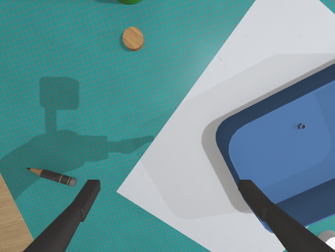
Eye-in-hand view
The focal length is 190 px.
How far apart are the cap at [333, 240] and the marker at [55, 176] in real space, point to point? Use metres. No need to be exact.
0.53 m.
Which is closest to the camera between the cap at [333, 240] and the spot at pixel [172, 26]?
The spot at pixel [172, 26].
ok so the bin at [314, 154] and the cylinder at [133, 39], which one is further away from the camera in this shot
The bin.
What is the depth value of the spot at pixel [190, 44]? Use metres. No need to be exact.
0.31 m.
From the camera, how far is the marker at [55, 176]? Use metres. No need to be exact.
0.33 m.
Estimate how far from the lens the nut at [304, 126] is. Use metres. No need to be exact.
0.34 m.
I'm trying to figure out if the spot at pixel [128, 216] or the spot at pixel [36, 84] is closer to the camera. Which?
The spot at pixel [36, 84].
